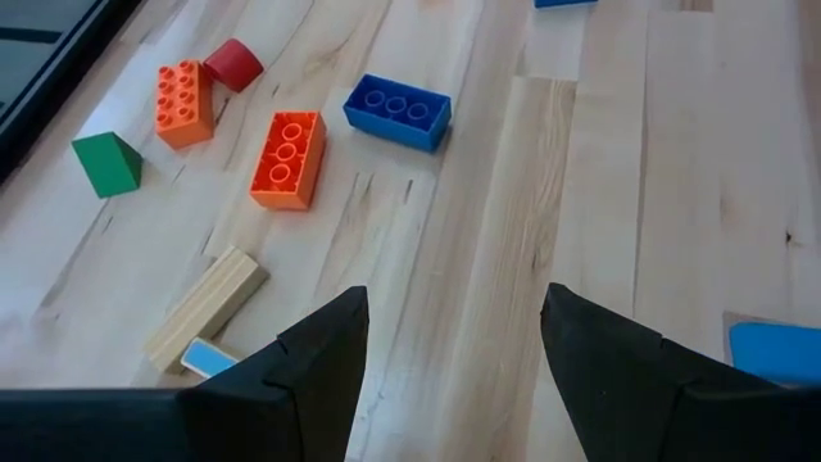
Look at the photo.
Would the NumPy slice img[:, img.shape[1] // 2:] include the red block at <232, 64>?
1: no
2: yes
-> 1: no
In a left-right mirrored copy of the photo, which side of the blue block at <400, 113> is the red block at <232, 64> on, left or right?
1: left
2: right
-> 2: right
In a top-to-bottom list of what's in the photo, would the red block at <232, 64> be placed ahead of the orange block at <284, 184>?
1: no
2: yes
-> 2: yes
A curtain is raised over the photo from its bottom edge. Which of the blue block at <400, 113> or the orange block at <284, 184> gets covered first?
1: the orange block
2: the blue block
-> 1: the orange block
